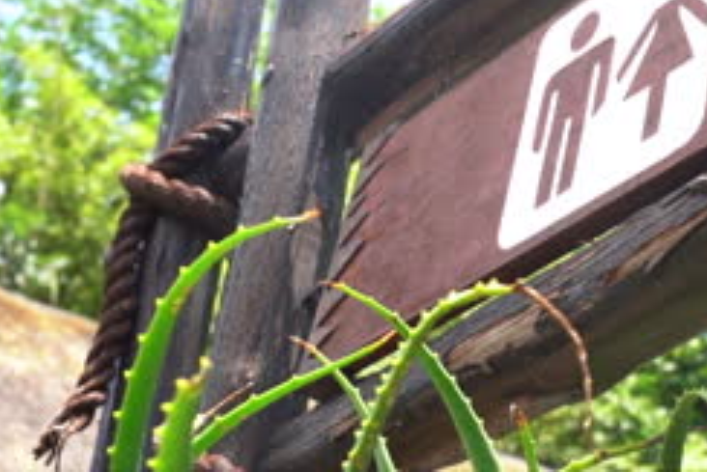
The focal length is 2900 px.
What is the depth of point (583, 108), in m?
2.622
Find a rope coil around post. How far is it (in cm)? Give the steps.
Position in the image: (128, 259)
Edge pixels: (47, 461), (221, 114)
Size in the image = √((221 - 47)² + (461 - 114)²) = 388 px
Physical size ≈ 43.8 cm
Depth = focal length · physical size / size in the image = 2900 · 43.8 / 388 = 327.4 cm
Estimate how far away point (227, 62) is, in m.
3.505
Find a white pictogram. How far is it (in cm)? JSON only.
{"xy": [618, 79], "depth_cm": 258.4}
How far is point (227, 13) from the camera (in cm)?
355.6
